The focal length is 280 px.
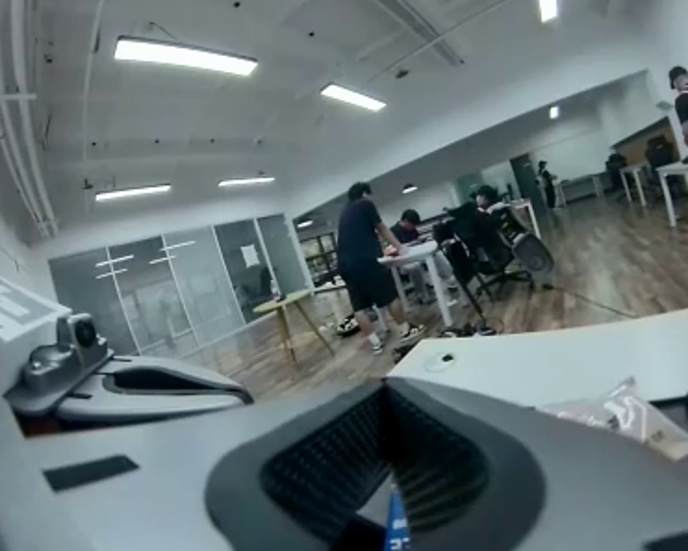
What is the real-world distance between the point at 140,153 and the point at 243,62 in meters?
2.913

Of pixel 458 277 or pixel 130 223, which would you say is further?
pixel 130 223

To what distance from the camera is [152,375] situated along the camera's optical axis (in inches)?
6.99

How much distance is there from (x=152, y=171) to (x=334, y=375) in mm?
4729

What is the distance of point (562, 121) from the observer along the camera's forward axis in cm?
362.0

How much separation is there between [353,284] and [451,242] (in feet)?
3.279

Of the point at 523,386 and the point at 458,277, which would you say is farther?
the point at 458,277

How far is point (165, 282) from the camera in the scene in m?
4.713

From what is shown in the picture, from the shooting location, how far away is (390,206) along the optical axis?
5.221m

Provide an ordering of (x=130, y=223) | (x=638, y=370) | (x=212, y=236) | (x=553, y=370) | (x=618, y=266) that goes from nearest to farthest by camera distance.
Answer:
1. (x=638, y=370)
2. (x=553, y=370)
3. (x=618, y=266)
4. (x=130, y=223)
5. (x=212, y=236)

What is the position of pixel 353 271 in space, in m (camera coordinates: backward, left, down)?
(-2.384, -0.076, -0.029)

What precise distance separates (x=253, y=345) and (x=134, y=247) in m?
2.757

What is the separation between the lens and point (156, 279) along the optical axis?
15.158 ft

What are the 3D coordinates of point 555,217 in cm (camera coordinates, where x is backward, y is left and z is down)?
(-424.2, -391.4, -100.3)

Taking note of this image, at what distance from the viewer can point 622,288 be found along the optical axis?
62.52 inches

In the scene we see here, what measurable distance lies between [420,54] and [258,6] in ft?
7.771

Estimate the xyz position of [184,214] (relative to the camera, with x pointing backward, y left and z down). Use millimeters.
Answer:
(-5086, 3100, -1103)

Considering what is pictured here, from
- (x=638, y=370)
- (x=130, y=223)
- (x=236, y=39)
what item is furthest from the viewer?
(x=130, y=223)

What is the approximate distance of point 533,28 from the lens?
8.202 ft

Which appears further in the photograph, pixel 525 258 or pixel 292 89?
pixel 292 89

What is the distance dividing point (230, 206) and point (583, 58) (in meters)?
6.715

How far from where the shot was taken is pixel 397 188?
5.086 metres

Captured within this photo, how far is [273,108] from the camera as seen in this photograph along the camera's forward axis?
12.846 ft
